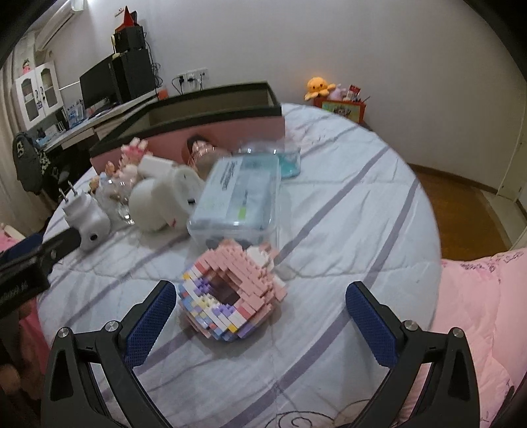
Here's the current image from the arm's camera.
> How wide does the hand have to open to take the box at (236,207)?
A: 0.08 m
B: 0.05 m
B
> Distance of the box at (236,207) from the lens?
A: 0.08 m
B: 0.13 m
B
